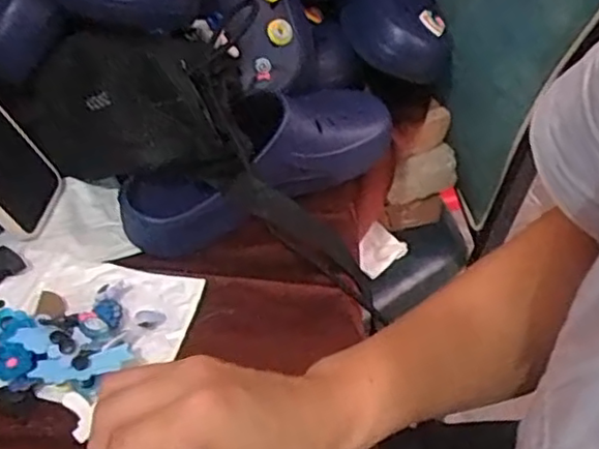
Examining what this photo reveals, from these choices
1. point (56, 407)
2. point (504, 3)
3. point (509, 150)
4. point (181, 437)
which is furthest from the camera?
point (509, 150)

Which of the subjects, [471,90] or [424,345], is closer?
[424,345]

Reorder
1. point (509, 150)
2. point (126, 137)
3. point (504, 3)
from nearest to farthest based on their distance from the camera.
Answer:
point (126, 137)
point (504, 3)
point (509, 150)

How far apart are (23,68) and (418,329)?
38.6cm

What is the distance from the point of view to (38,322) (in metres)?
0.45

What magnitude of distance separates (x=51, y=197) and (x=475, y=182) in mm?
457

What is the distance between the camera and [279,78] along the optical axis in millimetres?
639

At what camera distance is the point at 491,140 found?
715 mm

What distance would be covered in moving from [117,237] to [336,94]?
0.25m

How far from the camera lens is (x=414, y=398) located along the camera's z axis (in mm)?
348

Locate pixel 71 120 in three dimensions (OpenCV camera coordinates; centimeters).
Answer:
(-18.6, -8.5, 54.3)

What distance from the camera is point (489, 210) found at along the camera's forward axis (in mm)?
754

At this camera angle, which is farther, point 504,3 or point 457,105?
point 457,105

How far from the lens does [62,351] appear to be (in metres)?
0.43

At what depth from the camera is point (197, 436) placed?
29.3 centimetres

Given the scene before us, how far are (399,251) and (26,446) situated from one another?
46.9cm

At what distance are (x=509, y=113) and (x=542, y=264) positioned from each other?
1.094ft

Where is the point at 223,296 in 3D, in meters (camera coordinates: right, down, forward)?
(-0.056, 0.053, 0.492)

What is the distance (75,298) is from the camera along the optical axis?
494 mm

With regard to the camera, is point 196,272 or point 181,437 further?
point 196,272

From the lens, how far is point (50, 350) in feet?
1.41

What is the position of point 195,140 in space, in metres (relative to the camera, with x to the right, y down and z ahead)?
(-0.084, -0.068, 0.535)

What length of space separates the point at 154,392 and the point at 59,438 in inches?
5.16
